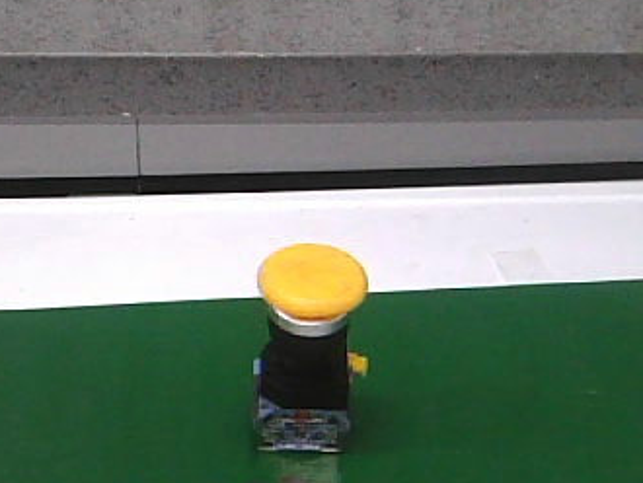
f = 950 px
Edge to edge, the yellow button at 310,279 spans 3.5 centimeters.
